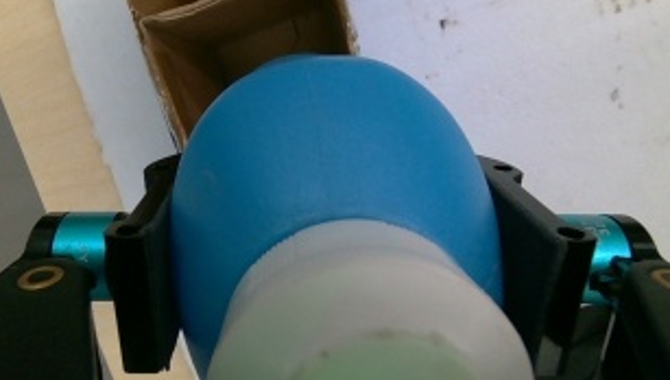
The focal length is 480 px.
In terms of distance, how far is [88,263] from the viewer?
8.0cm

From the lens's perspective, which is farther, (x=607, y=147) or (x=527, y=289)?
(x=607, y=147)

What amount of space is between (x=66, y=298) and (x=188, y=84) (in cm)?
23.0

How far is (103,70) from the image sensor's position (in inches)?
15.41

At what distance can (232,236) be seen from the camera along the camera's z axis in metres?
0.077

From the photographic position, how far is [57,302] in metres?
0.062

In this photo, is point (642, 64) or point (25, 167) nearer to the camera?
point (642, 64)

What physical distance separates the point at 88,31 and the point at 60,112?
0.078 meters

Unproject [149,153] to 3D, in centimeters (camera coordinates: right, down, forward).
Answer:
(-16.4, -3.2, 40.3)

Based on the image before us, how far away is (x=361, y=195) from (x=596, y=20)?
1.272 ft

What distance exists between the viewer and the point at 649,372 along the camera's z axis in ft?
0.218

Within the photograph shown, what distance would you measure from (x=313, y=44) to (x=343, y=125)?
31.3cm

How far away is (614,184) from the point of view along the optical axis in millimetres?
406

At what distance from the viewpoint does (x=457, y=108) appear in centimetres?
39.5

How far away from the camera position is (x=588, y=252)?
8.1cm

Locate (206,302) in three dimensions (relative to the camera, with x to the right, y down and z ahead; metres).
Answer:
(-0.022, 0.019, 0.080)
